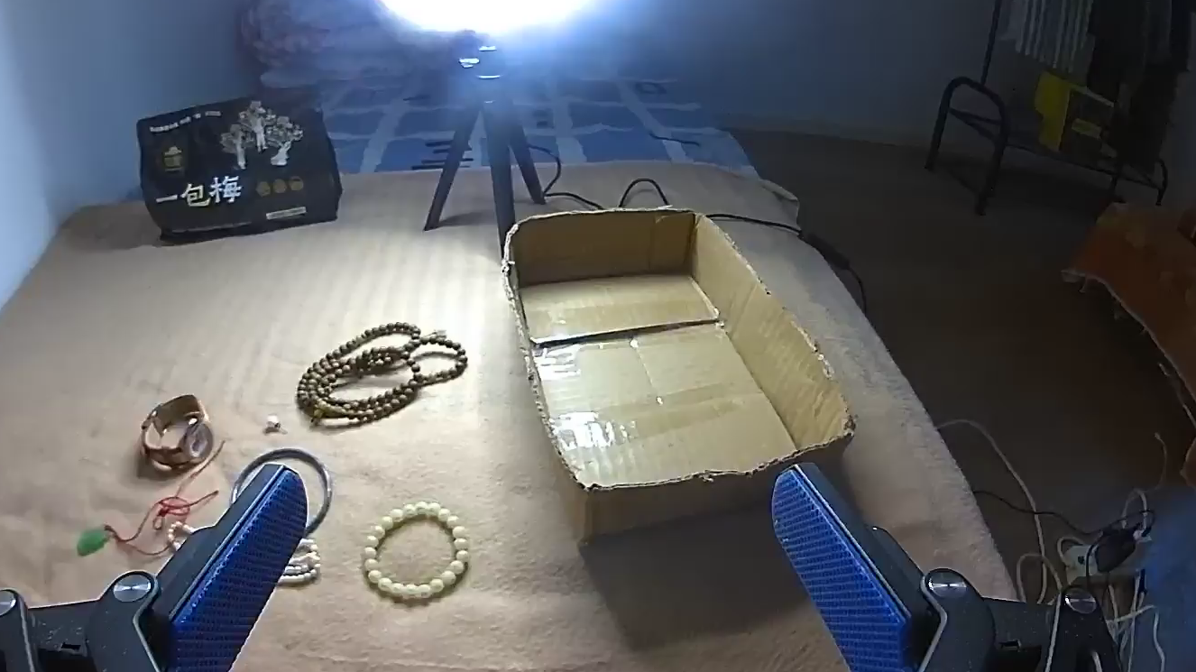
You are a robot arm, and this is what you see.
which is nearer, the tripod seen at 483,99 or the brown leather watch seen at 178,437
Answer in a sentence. In this photo, of the tripod seen at 483,99 and the brown leather watch seen at 178,437, the one closer to the camera is the brown leather watch.
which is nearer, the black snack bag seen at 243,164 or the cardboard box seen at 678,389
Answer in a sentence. In this photo, of the black snack bag seen at 243,164 and the cardboard box seen at 678,389, the one closer to the camera is the cardboard box.
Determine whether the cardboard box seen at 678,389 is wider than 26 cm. Nope.
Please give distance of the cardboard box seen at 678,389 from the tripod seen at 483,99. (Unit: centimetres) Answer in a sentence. The cardboard box seen at 678,389 and the tripod seen at 483,99 sit about 29.3 cm from each other.
